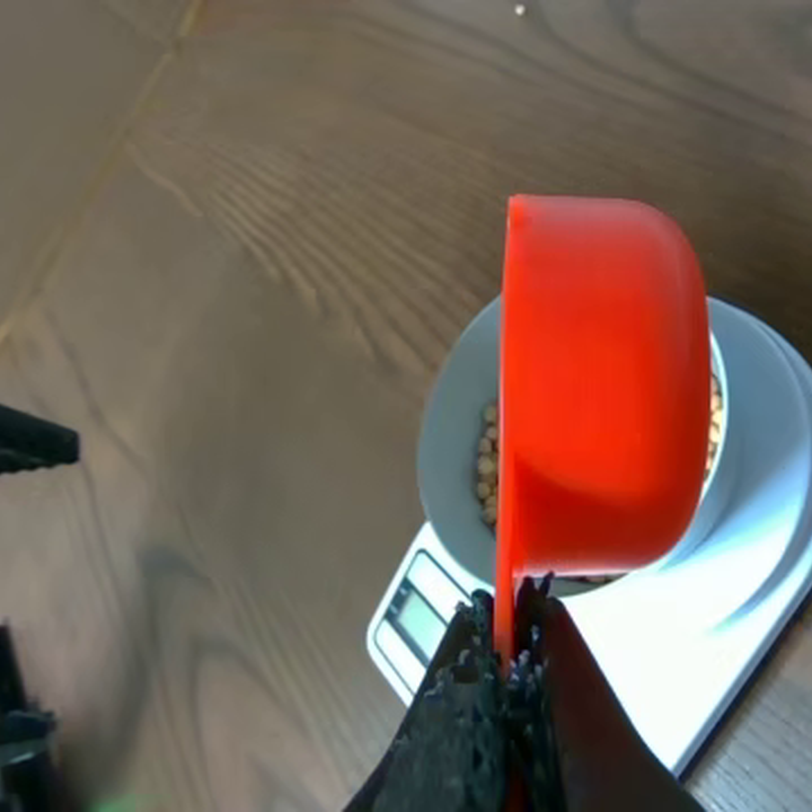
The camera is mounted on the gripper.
[request] Give me the width of the orange scoop, please.
(A) 1.1 inches (B) 0.7 inches
[reply] (A) 1.1 inches
[request] How much length does the orange scoop have?
(A) 2.2 inches (B) 1.3 inches
[reply] (A) 2.2 inches
[request] Depth of the bowl from the viewer?
(A) 6.9 inches (B) 11.4 inches
[reply] (B) 11.4 inches
[request] What's farther from the viewpoint: the scale or the orange scoop?
(A) the scale (B) the orange scoop
[reply] (A) the scale
